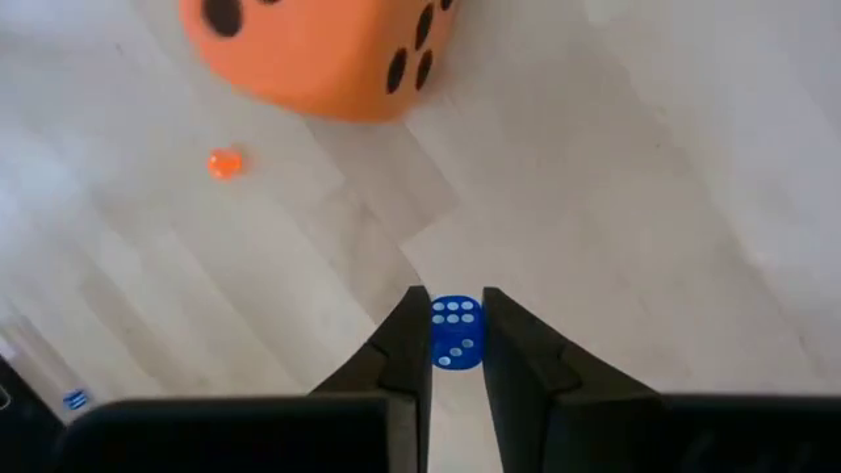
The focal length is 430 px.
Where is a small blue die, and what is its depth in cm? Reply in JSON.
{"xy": [455, 333], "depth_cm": 9.7}
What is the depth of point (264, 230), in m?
0.271
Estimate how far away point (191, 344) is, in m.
0.335
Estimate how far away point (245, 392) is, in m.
0.331
